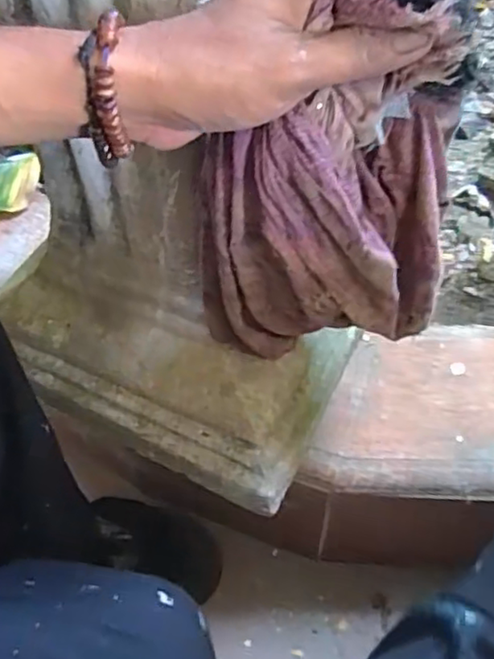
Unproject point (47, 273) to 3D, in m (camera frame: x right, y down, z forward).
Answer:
(-0.168, -0.047, 0.520)

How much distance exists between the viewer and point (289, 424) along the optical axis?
49.4 cm

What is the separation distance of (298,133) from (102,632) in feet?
1.018

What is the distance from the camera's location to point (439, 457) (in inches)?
20.58

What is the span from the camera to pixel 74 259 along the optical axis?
502 millimetres

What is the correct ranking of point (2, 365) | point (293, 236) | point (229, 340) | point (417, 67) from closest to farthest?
point (417, 67) < point (293, 236) < point (2, 365) < point (229, 340)

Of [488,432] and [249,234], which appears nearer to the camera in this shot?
[249,234]

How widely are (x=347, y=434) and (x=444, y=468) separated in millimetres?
79

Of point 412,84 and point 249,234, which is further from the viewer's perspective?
point 249,234

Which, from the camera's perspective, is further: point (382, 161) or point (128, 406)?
point (128, 406)

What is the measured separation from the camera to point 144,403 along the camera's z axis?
498mm

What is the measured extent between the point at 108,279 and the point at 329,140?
263mm

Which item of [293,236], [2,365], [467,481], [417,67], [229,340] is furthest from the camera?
[467,481]

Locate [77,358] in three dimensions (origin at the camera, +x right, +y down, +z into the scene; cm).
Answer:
(-13.7, 2.2, 51.0)

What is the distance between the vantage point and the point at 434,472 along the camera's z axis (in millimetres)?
519

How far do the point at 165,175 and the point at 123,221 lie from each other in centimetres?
7.5

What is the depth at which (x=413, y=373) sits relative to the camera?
566 mm

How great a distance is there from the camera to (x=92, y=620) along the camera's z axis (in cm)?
39.4

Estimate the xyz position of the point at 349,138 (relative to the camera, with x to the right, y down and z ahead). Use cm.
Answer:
(4.8, -8.9, 29.0)

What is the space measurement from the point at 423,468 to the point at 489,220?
1.213 ft

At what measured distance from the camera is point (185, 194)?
0.387m

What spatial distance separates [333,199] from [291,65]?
0.067 meters

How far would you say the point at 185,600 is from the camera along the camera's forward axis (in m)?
0.440
